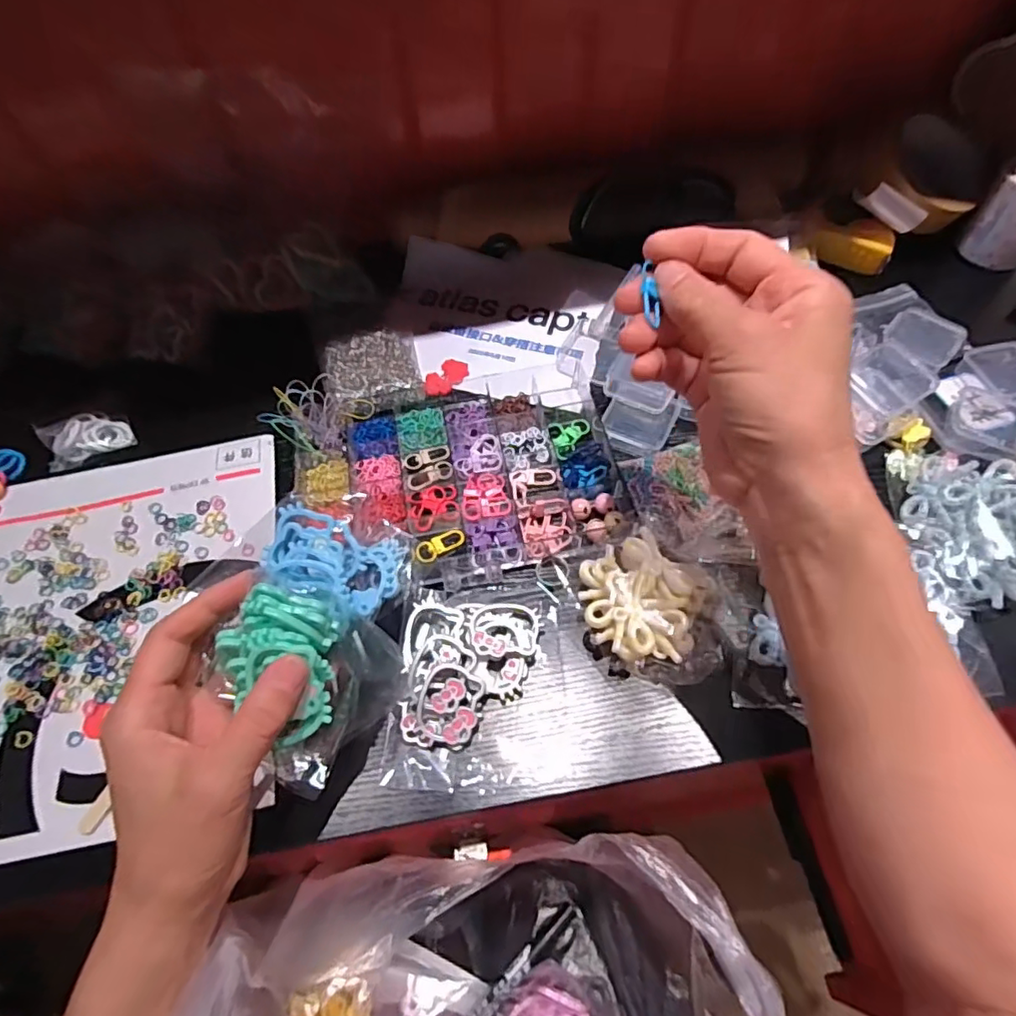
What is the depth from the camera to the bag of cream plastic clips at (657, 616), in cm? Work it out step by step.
Edge pixels: (647, 529), (647, 679)
Actual size parallel to the image plane ≈ 8.3 cm
Size in the image = 679 − 529 = 150 px
Focal length ≈ 590 px
Distance from the camera = focal length × actual size ÷ size in the image = 590 × 8.3 ÷ 150 = 32.6 cm
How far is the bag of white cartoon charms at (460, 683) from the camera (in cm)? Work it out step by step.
Edge pixels: (500, 584), (463, 787)
Actual size parallel to the image plane ≈ 11.3 cm
Size in the image = √((500 − 463)² + (787 − 584)²) = 206 px
Distance from the camera = focal length × actual size ÷ size in the image = 590 × 11.3 ÷ 206 = 32.4 cm
